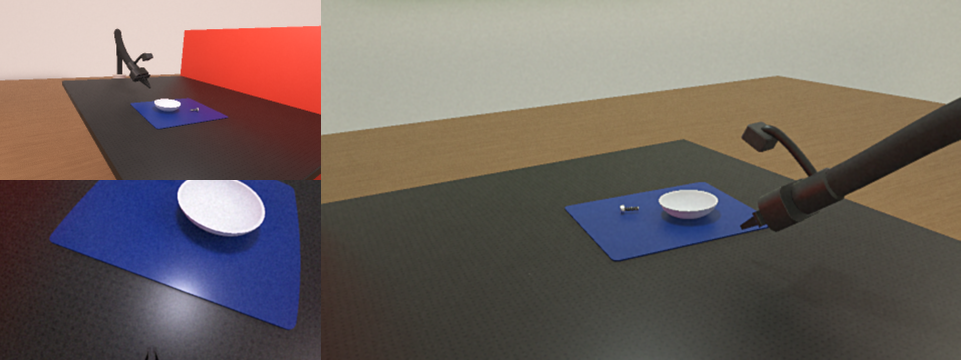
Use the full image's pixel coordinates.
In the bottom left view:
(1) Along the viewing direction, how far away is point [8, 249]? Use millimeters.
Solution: approx. 223 millimeters
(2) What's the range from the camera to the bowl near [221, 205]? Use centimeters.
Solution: approx. 23.6 centimeters
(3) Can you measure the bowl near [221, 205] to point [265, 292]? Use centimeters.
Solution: approx. 12.2 centimeters
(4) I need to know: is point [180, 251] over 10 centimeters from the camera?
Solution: yes
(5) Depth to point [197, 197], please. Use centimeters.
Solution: approx. 23.9 centimeters
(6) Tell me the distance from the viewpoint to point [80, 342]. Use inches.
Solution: approx. 6.4 inches
